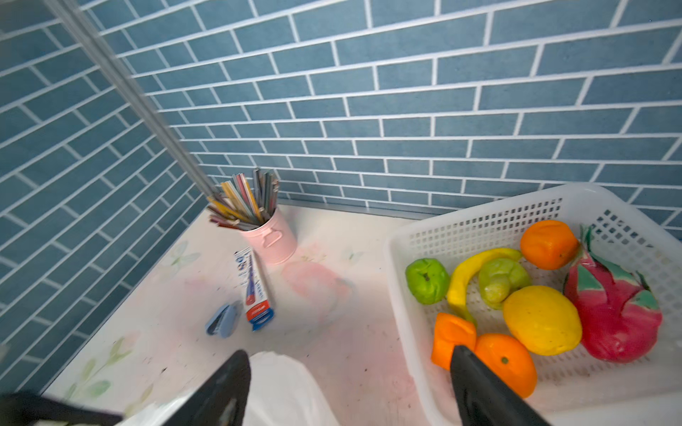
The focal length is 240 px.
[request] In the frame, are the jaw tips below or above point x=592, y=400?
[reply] In the frame, the jaw tips are above point x=592, y=400.
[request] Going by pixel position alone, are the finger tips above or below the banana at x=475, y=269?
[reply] The finger tips appear below the banana at x=475, y=269 in the picture.
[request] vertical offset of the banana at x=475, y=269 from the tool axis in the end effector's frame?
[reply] Go 16.7 cm down.
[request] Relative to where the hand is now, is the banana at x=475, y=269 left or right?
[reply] The answer is right.
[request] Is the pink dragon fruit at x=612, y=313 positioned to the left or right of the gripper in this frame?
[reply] It's right for the pink dragon fruit at x=612, y=313.
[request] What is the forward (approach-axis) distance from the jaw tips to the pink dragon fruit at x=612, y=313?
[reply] 14.7 cm more.
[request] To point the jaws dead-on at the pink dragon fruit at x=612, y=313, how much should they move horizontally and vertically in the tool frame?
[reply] Go 31.8 cm right and 13.2 cm down.
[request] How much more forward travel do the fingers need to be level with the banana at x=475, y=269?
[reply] Around 27.0 cm to go.
